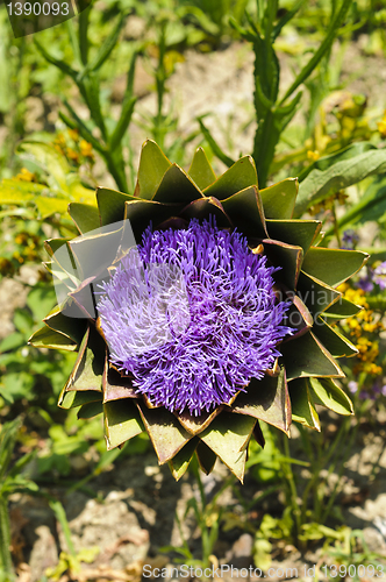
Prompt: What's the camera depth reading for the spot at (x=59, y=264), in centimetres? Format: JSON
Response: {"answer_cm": 25.7}

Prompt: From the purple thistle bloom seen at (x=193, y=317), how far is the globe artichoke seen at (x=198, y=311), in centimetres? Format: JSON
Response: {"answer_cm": 0.3}

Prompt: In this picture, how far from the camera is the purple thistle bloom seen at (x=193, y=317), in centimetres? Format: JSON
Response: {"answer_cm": 26.4}

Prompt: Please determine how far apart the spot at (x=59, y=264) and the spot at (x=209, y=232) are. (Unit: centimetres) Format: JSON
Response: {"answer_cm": 6.4}

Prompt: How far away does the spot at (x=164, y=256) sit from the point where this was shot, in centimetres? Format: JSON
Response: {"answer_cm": 26.8}

